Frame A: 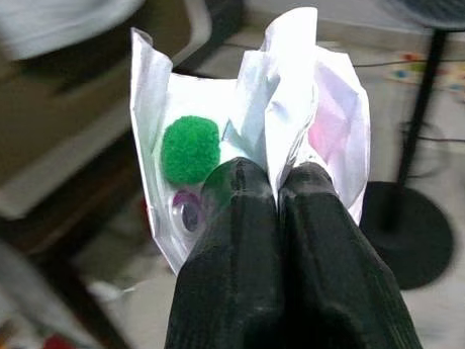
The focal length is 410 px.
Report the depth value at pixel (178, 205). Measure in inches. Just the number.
4.4

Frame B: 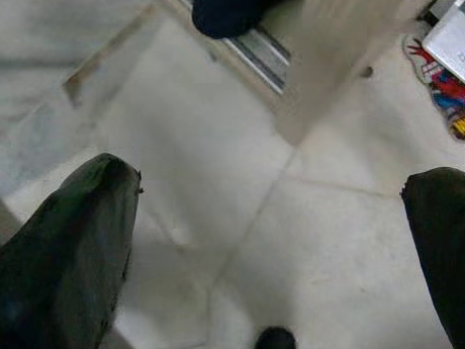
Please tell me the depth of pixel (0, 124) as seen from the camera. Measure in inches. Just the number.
27.1

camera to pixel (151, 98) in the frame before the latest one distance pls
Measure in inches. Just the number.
4.4

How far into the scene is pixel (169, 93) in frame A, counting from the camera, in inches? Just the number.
4.7

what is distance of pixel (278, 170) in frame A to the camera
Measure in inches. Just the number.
3.5

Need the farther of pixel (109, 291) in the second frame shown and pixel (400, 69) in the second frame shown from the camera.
pixel (400, 69) in the second frame shown

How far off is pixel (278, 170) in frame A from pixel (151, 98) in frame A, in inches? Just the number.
1.8

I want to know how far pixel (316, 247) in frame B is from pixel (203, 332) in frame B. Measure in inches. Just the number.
9.0

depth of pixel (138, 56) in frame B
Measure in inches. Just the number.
27.0

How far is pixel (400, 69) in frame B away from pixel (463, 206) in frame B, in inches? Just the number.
25.9

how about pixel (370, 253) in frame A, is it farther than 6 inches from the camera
no

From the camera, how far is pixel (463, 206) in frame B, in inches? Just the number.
3.0

